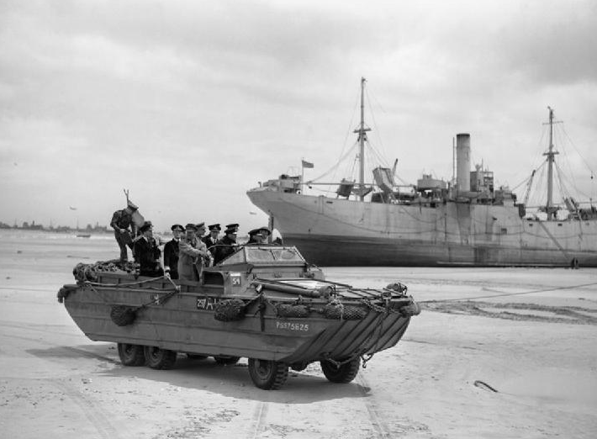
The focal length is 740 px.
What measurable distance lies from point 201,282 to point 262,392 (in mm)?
1934

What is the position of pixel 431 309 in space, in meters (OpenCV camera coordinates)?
(3.59, 2.43, 19.82)

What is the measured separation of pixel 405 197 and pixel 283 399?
46043mm

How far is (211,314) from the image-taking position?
10.3 meters

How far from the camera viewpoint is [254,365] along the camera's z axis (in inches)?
390

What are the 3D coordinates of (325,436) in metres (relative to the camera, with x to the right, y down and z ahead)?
(0.28, 2.19, 7.39)

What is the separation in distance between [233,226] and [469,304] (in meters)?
11.5

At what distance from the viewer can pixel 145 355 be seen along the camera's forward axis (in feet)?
38.1

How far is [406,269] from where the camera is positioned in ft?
156

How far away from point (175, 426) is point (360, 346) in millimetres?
3030

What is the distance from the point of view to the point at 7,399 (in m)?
8.58

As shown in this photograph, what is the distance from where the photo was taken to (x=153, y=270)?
39.7 ft

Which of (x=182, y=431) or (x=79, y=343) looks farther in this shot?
(x=79, y=343)

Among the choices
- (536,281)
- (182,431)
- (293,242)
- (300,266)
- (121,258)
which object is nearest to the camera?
(182,431)

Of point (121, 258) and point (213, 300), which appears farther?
point (121, 258)

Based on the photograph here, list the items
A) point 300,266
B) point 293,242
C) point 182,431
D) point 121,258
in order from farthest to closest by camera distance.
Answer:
1. point 293,242
2. point 121,258
3. point 300,266
4. point 182,431

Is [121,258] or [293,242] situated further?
[293,242]

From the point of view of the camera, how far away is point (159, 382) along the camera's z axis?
10.1m

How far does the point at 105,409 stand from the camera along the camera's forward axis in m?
8.21

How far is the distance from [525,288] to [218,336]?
23.2m

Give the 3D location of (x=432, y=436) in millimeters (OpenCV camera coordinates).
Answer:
(1370, 2221, 7503)

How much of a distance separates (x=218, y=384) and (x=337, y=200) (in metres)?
39.1

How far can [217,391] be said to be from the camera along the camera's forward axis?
377 inches
